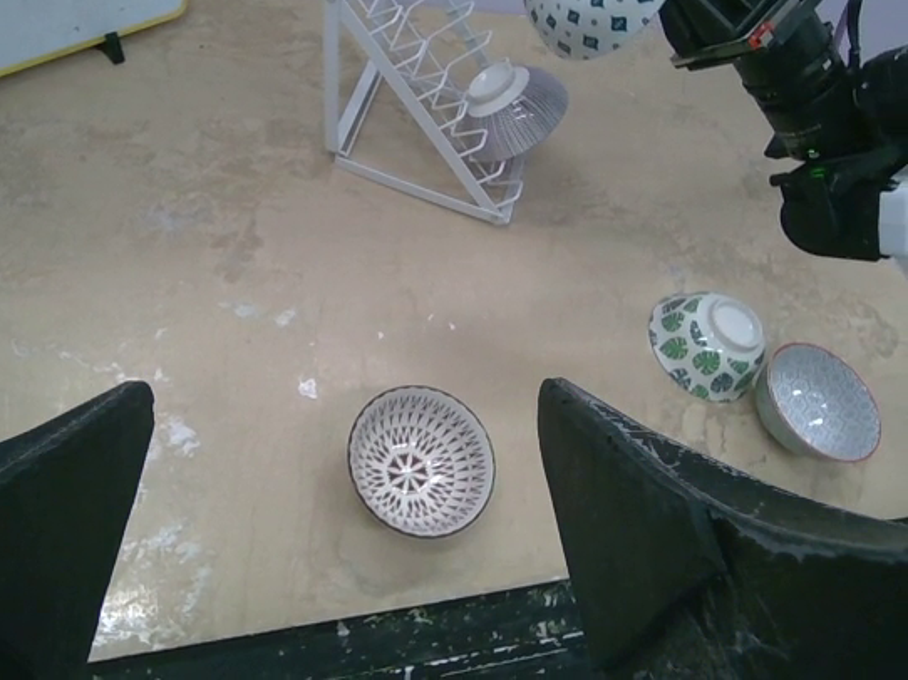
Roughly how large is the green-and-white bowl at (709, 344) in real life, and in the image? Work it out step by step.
True span ≈ 10.1 cm
Edges: (689, 391), (721, 295)
Apparent span = √((721 − 689)² + (391 − 295)²) = 101 px
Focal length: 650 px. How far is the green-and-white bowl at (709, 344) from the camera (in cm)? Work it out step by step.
Depth = focal length × true span / apparent span = 650 × 10.1 / 101 = 65.0 cm
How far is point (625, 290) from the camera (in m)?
0.692
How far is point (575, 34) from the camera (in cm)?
44.4
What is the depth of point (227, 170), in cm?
65.2
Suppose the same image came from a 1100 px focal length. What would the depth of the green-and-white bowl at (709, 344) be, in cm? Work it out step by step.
Depth = focal length × true span / apparent span = 1100 × 10.1 / 101 = 110.0 cm
